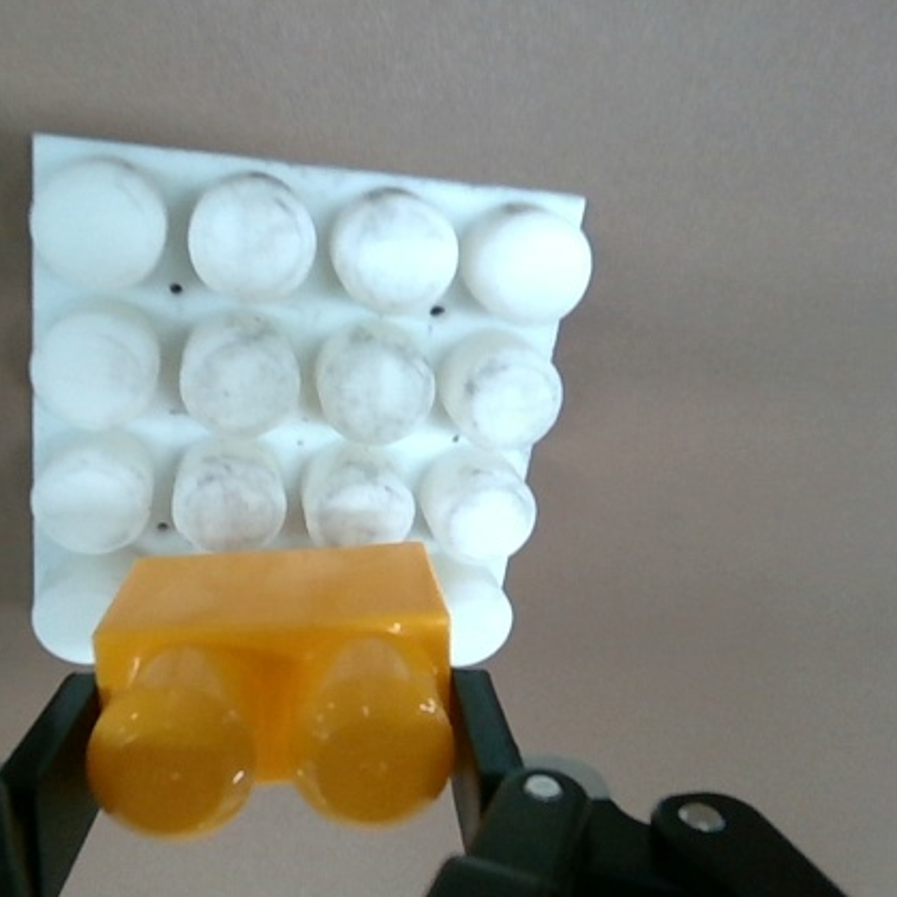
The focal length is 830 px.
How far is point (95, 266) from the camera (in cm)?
16.7
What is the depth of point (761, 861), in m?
0.10
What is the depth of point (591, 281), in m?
0.21
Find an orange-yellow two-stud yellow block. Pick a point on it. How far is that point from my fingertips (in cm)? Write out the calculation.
Where the fingertips would meet: pixel (280, 706), depth ≈ 16.4 cm
Orange-yellow two-stud yellow block: pixel (262, 666), depth ≈ 14.2 cm
Forward = object depth - fingertip depth = 14.2 - 16.4 = -2.2 cm
Right of the fingertips ≈ -0.2 cm
Down from the fingertips ≈ -1.5 cm
Distance = √(forward² + right² + down²) = √((-2.2)² + (-0.2)² + (-1.5)²) = 2.7 cm
